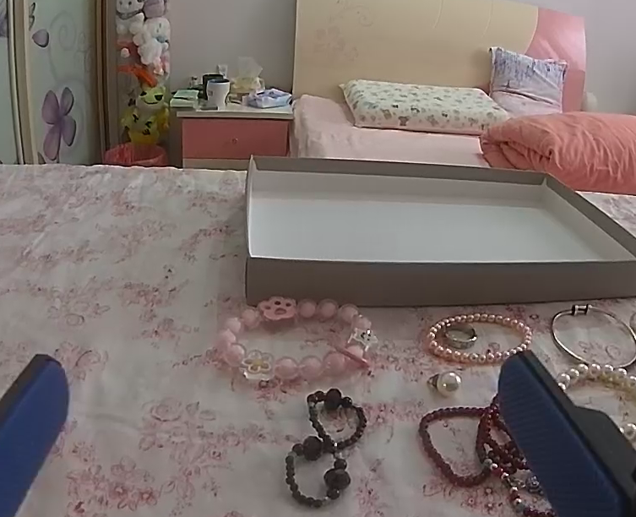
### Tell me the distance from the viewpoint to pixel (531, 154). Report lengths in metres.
1.38

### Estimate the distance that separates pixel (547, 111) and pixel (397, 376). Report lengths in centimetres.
220

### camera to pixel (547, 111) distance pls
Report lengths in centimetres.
210

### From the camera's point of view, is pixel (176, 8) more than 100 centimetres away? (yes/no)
yes

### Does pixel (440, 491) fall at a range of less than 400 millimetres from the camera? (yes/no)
yes

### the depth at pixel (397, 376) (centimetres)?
28

